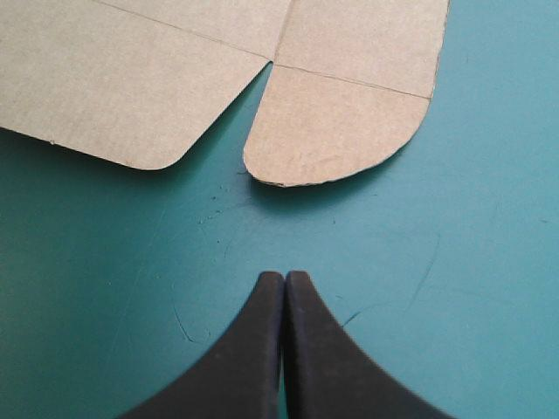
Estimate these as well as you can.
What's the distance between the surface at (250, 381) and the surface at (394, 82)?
0.24m
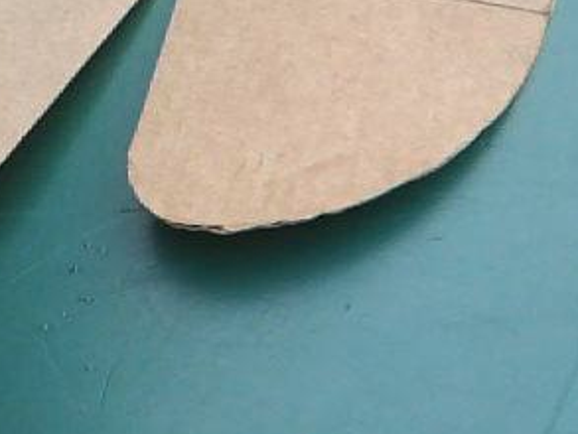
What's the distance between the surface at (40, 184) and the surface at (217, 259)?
0.05m
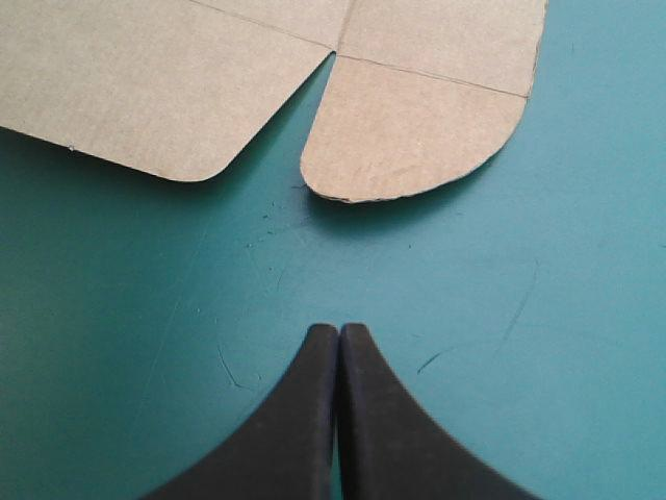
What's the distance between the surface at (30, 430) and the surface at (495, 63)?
0.28m
